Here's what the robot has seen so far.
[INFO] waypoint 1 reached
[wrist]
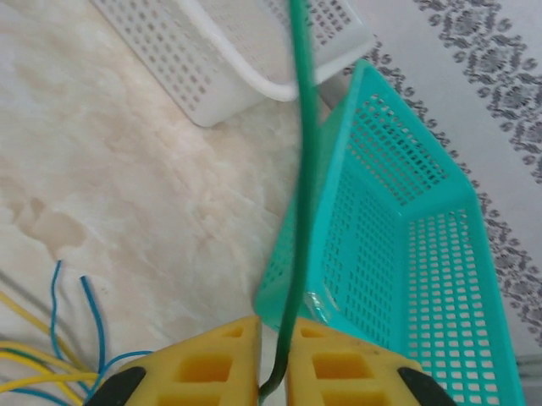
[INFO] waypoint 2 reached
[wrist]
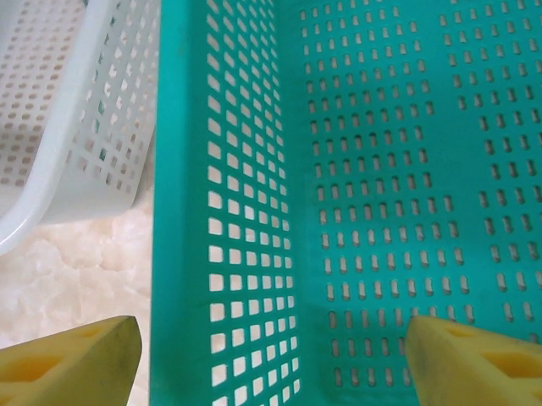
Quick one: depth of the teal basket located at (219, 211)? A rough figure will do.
It's roughly 13 cm from the lens.
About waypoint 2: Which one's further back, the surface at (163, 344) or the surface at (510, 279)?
The surface at (510, 279).
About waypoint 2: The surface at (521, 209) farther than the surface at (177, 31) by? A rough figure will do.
Roughly 5 cm.
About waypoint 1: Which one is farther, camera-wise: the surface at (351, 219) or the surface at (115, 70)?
Probably the surface at (351, 219).
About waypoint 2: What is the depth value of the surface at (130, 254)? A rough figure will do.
About 23 cm from the camera.
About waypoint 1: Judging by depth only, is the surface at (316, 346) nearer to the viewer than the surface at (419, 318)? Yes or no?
yes
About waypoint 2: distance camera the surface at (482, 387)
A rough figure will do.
Roughly 6 cm.
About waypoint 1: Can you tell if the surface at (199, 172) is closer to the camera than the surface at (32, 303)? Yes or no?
no
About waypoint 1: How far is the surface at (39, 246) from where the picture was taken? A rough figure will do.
Maybe 19 cm.
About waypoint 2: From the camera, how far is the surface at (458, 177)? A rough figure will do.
19 cm, roughly.
